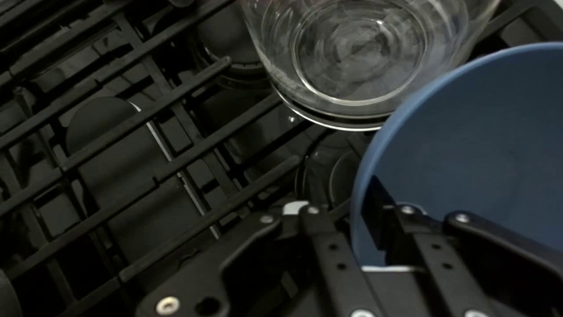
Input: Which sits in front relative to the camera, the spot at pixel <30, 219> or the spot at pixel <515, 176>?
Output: spot at pixel <515, 176>
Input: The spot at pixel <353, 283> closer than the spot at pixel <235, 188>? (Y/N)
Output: Y
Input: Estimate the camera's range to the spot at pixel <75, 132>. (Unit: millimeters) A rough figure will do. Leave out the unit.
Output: 301
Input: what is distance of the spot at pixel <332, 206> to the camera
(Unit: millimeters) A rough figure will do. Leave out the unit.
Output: 283
